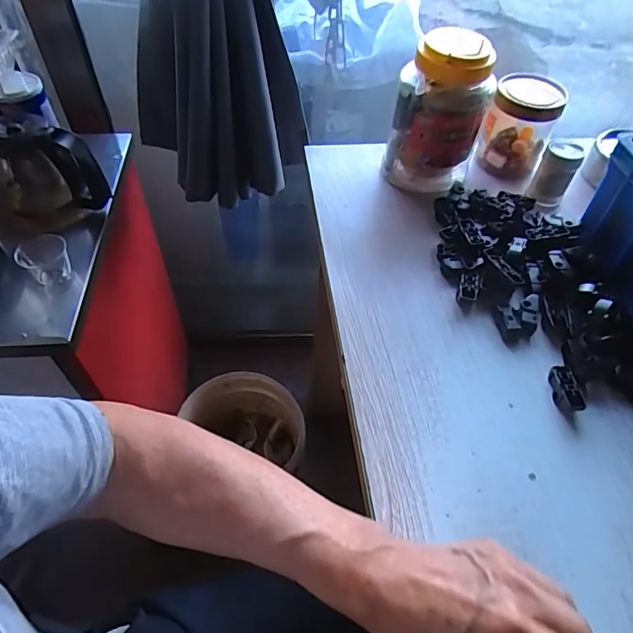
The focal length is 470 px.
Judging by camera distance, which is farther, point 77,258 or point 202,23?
point 77,258

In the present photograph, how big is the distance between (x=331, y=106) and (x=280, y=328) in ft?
2.018

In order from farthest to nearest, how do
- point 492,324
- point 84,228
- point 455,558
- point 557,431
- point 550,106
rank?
point 84,228
point 550,106
point 492,324
point 557,431
point 455,558

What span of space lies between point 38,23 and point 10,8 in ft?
0.127

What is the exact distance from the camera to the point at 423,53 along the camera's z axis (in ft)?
1.729

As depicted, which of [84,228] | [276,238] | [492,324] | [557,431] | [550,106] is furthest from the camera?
[276,238]

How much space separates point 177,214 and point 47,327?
29.61 inches

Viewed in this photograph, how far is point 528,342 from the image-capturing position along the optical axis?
1.547 ft

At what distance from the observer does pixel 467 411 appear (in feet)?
1.412

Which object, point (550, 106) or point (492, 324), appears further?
point (550, 106)

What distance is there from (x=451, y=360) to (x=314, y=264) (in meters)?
0.947

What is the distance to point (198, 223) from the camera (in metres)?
1.297

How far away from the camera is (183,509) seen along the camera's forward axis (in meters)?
0.326

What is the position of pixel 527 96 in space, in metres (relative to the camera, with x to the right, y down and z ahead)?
(0.262, -0.273, 0.584)

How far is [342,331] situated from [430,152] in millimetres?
264

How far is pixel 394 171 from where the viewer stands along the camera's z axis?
2.078 ft

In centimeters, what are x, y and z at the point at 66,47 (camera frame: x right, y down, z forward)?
(-38.5, -41.4, 72.3)

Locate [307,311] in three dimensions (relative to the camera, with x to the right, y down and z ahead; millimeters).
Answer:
(-28, -14, 1374)

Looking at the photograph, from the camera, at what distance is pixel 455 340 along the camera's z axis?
0.480 meters

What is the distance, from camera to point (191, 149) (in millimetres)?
704

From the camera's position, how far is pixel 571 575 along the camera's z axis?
0.348 m

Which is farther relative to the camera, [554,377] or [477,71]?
[477,71]

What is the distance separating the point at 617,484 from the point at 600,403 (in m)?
0.075
